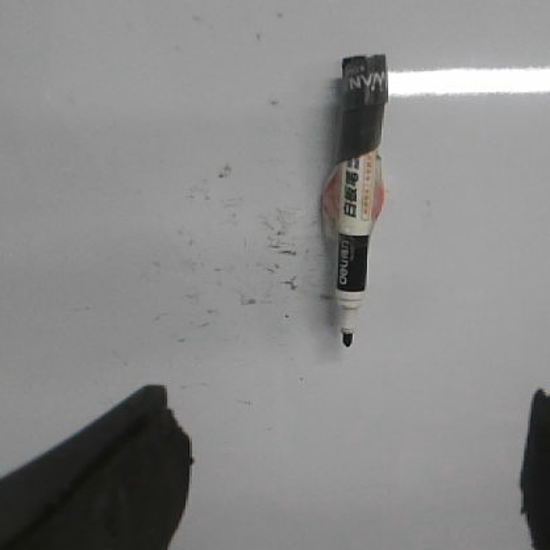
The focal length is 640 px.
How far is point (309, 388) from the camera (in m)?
0.349
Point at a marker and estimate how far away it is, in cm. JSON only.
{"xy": [358, 198], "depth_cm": 29.7}
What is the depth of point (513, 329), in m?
0.347
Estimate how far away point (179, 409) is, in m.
0.347
